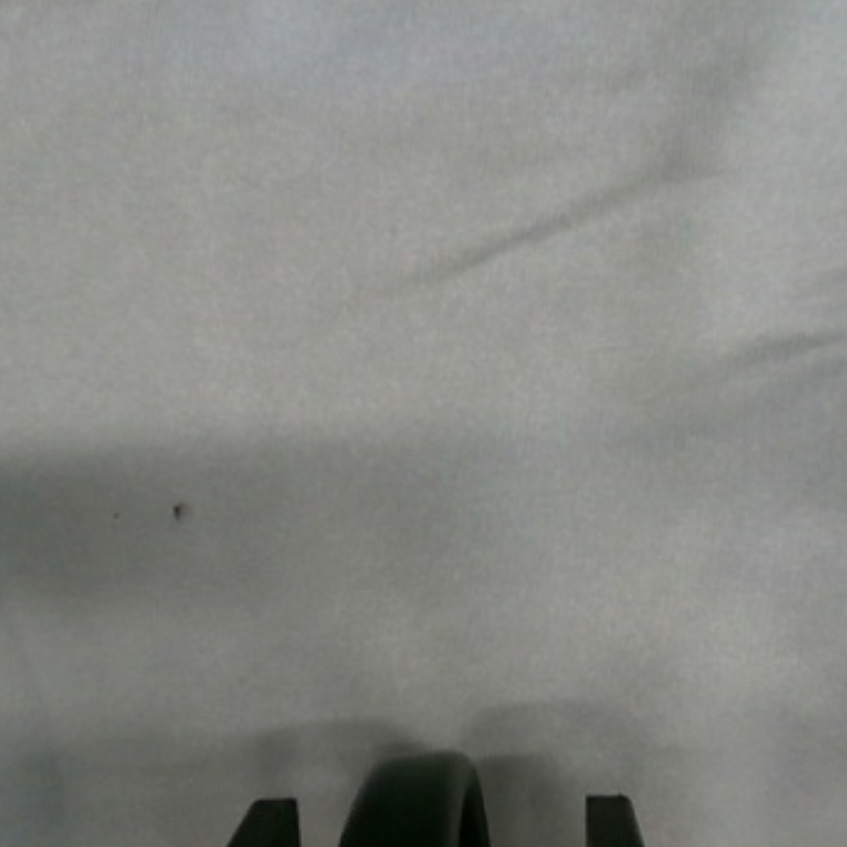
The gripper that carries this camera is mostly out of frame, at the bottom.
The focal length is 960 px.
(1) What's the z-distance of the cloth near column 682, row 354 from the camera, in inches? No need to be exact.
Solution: 7 inches
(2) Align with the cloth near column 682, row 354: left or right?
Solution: right
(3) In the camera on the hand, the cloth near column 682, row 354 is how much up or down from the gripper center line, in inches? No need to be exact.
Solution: up: 3 inches
